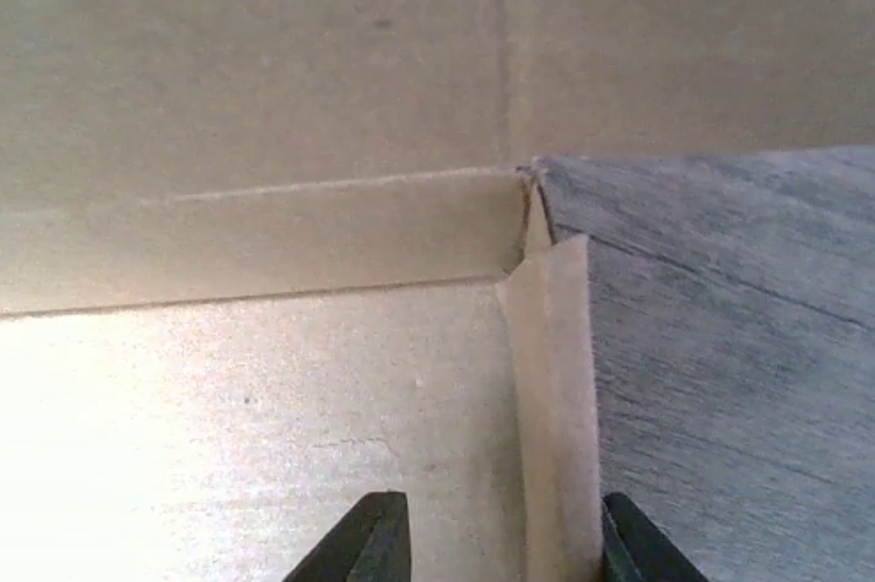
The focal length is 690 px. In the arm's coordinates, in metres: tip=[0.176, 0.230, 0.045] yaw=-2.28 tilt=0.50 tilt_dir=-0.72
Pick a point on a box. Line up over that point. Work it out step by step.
Box: pixel (248, 282)
Spot straight below the gripper: (493, 482)
Gap right in the picture ≈ -0.047 m
Gap up in the picture ≈ 0.038 m
Picture right, in the arm's axes = (cos(yaw), sin(yaw)) = (cos(-2.28), sin(-2.28)) = (-0.651, -0.759)
Picture up, in the arm's axes = (-sin(yaw), cos(yaw)) = (0.759, -0.651)
Move = gap right × picture right + gap up × picture up = -0.047 × (-0.651, -0.759) + 0.038 × (0.759, -0.651) = (0.059, 0.011) m
New position = tip + move = (0.176, 0.230) + (0.059, 0.011) = (0.235, 0.241) m
Length of the move = √(0.059² + 0.011²) = 0.060 m
Lined up to begin with (within 0.02 m)? 0.060 ≥ 0.02, so no
